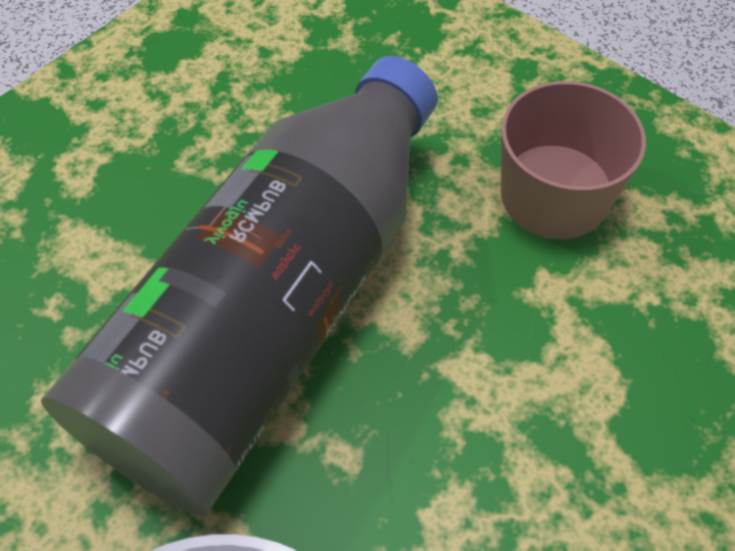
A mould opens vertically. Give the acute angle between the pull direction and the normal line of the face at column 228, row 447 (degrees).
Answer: About 71°.
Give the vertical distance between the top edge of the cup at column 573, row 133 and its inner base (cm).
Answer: About 3.2 centimeters.
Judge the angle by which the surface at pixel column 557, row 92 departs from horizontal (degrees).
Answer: About 84°.
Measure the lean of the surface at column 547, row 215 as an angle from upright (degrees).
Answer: About 7°.
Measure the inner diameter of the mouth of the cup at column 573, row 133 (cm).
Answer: About 5.0 centimeters.
